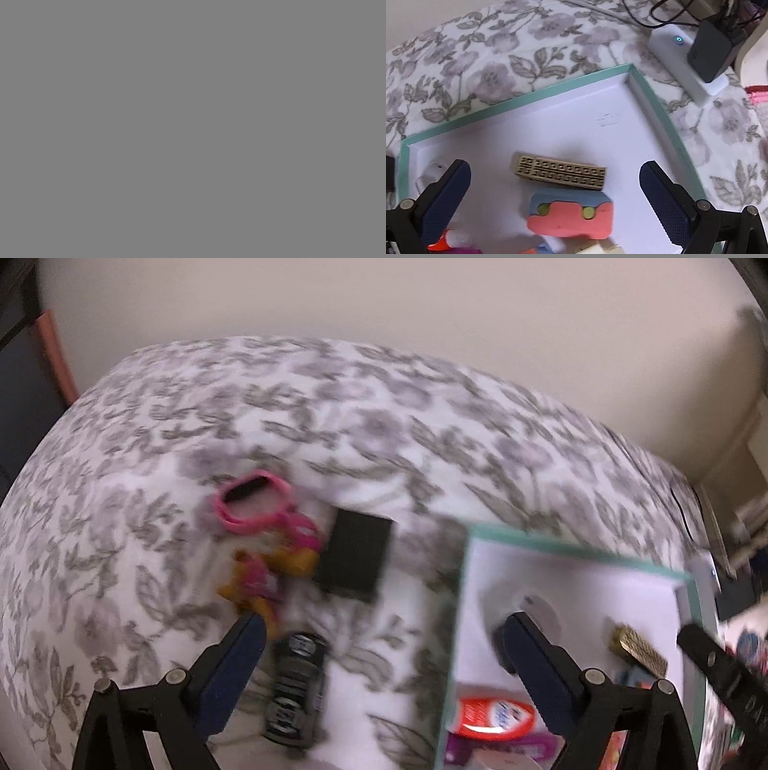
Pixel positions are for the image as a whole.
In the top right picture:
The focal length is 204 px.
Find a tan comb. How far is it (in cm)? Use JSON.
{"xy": [559, 175], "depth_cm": 16.7}
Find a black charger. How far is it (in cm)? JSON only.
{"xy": [711, 49], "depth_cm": 14.8}
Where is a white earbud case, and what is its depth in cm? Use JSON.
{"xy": [430, 171], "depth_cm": 18.8}
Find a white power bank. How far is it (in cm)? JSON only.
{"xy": [679, 54], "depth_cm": 20.2}
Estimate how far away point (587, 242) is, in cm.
13.9
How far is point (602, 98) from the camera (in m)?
0.219
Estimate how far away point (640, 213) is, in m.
0.150
